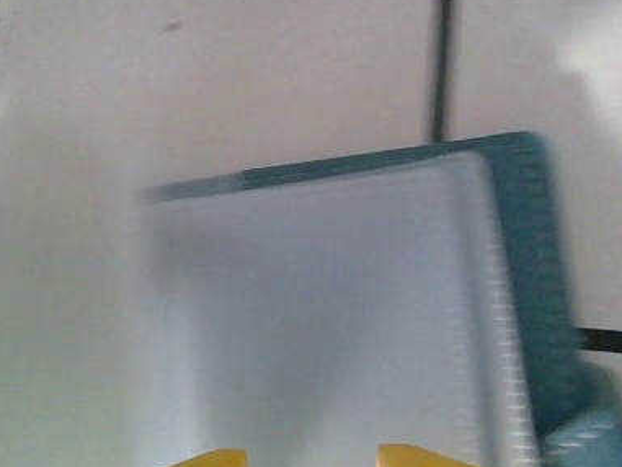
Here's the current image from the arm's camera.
From the lens, pixel (23, 178) is about 13.8 cm away.
The image puts pixel (185, 82) at a depth of 13.4 cm.
The distance from the camera to pixel (293, 262) comes out to 12.7 cm.
Pixel (448, 231) has a depth from the camera of 12.3 cm.
